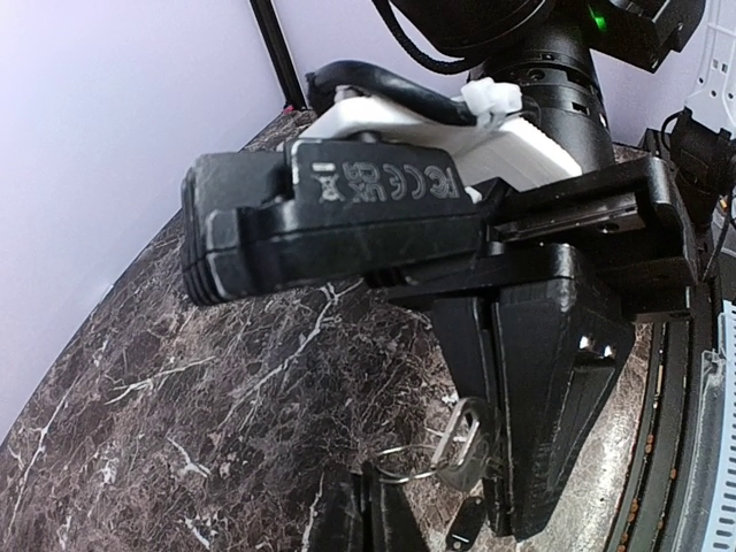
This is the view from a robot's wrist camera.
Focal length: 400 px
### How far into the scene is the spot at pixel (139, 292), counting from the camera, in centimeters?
52.3 centimetres

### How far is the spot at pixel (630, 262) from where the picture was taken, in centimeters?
8.8 centimetres

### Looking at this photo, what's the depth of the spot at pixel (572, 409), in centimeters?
10.4 centimetres

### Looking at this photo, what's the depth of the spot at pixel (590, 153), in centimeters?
10.7 centimetres

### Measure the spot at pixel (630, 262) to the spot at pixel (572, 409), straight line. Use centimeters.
4.8 centimetres

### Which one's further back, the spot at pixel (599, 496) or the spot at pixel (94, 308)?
The spot at pixel (94, 308)

